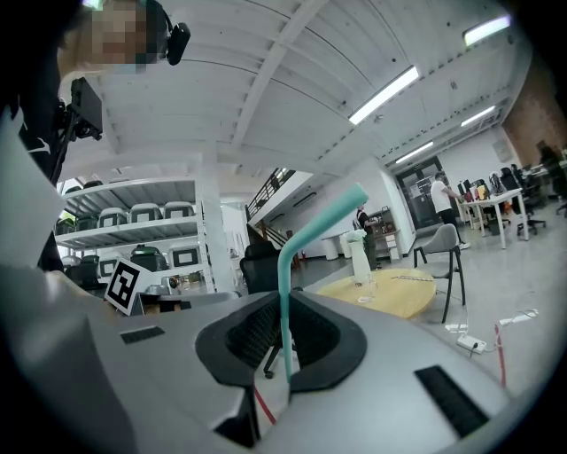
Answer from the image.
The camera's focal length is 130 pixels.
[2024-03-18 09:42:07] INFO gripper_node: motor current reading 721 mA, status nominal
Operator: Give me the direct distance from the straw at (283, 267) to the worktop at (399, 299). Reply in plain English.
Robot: About 22.3in.
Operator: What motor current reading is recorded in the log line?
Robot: 721 mA
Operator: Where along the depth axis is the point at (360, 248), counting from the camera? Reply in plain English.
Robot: Maybe 26.8in.
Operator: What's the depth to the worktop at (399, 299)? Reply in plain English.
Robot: I'd say 14.7in.
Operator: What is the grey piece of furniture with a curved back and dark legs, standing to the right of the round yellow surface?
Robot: Chair
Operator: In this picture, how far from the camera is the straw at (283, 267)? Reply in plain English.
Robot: About 3.9in.
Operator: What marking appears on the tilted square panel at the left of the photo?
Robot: It bears a black-and-white square marker pattern.
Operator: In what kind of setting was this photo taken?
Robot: A large indoor workspace
